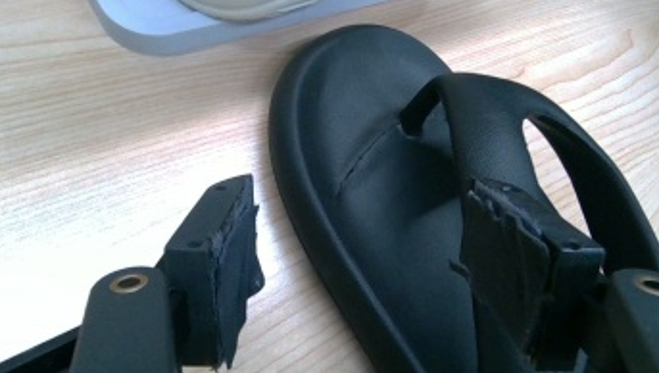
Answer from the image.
Input: What is the depth value of point (440, 245) (centimetres)? Return JSON.
Output: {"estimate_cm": 16.7}
Input: Which is the more distant of point (341, 166) and point (527, 54)? Return JSON.
Output: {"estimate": "point (527, 54)"}
Input: Say which is more distant from the camera: point (360, 160) or point (429, 75). Return JSON.
Output: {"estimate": "point (429, 75)"}
